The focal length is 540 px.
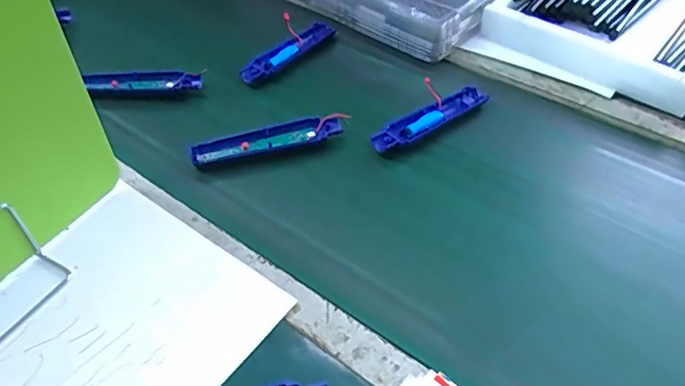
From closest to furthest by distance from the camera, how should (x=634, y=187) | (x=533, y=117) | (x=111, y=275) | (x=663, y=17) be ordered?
(x=111, y=275) < (x=634, y=187) < (x=533, y=117) < (x=663, y=17)

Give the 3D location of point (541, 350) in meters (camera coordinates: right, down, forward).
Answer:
(0.188, 0.149, 0.513)

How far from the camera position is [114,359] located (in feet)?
1.44

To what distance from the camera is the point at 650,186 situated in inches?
23.65

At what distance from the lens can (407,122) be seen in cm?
63.8

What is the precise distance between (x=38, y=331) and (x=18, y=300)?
41 millimetres

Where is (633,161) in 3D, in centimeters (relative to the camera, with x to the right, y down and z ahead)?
(33.5, -3.6, 62.7)

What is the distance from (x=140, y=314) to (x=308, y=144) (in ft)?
0.85

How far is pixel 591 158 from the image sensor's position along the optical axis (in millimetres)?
632

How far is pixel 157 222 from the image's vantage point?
0.54 metres

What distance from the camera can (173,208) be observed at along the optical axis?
552 mm

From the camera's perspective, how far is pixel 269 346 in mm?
449

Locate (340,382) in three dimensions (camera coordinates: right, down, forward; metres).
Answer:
(-0.002, 0.148, 0.422)

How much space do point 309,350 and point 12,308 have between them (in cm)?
26.6

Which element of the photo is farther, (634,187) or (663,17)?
(663,17)

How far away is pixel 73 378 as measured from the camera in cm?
42.8

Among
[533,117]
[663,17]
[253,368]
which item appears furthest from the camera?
[663,17]

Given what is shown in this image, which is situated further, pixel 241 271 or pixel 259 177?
pixel 259 177

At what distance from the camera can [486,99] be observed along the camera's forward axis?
67.9 centimetres

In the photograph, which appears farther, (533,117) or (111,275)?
(533,117)

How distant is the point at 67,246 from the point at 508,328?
0.43 meters

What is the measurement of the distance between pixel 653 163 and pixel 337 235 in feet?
1.22

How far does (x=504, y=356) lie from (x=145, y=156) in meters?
0.47
